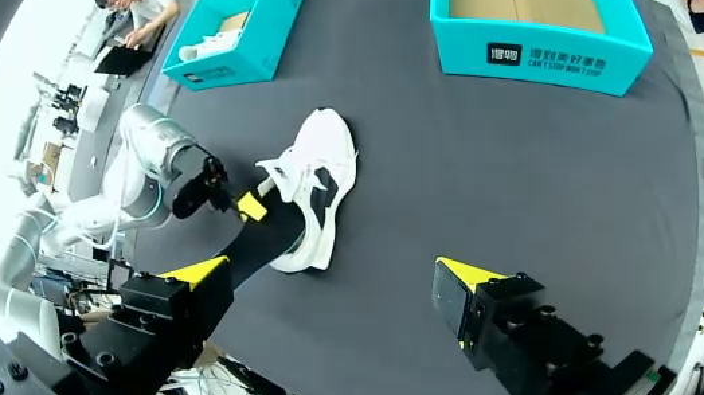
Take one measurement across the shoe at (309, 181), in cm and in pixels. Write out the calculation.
Real size ≈ 25.5 cm
Edge pixels: (301, 127), (322, 269)
Apparent size = √((322 - 301)² + (269 - 127)²) = 144 px
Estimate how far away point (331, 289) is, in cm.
44.8
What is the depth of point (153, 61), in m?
1.171
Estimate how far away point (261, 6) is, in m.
0.580
